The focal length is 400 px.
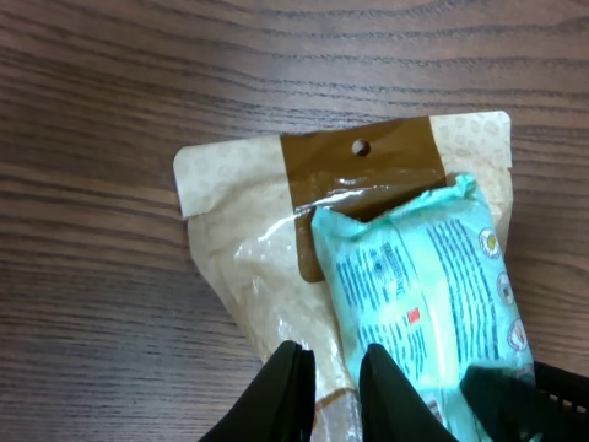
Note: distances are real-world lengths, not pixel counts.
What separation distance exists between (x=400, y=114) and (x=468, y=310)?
8.9cm

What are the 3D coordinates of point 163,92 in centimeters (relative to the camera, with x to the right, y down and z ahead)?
(-5.0, -5.0, 16.0)

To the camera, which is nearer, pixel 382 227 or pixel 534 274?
pixel 382 227

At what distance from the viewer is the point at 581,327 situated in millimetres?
221

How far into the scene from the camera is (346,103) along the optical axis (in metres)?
0.17

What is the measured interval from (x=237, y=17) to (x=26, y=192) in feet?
0.34

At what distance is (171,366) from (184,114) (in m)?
0.11

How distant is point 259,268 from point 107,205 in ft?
0.21

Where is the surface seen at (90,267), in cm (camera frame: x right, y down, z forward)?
(-8.2, 1.9, 16.9)

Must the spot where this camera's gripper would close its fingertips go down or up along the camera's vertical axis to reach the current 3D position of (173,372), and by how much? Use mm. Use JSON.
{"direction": "down", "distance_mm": 35}

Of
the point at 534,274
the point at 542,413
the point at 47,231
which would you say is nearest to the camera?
the point at 542,413

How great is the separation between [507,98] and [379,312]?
122 millimetres

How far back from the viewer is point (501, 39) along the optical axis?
176mm

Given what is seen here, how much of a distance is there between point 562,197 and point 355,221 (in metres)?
0.13

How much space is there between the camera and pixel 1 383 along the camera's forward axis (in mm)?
174

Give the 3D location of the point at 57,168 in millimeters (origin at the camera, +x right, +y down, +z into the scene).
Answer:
(-90, -20, 159)

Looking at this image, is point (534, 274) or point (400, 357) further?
point (534, 274)

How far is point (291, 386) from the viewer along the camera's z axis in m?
0.08

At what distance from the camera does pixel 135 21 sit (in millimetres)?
153

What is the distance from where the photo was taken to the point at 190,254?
17.5 cm

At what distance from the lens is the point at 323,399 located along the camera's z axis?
0.17m

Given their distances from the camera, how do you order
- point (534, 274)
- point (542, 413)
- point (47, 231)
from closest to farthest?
point (542, 413)
point (47, 231)
point (534, 274)

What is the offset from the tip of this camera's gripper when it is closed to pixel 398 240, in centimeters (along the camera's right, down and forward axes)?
(3.2, -2.7, 5.5)

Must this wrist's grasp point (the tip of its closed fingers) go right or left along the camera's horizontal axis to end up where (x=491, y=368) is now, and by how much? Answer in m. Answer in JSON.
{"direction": "right", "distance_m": 0.071}

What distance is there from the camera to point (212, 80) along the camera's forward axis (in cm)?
16.1

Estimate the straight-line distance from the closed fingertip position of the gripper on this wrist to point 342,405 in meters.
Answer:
0.09

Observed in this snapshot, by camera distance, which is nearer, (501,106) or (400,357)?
(400,357)
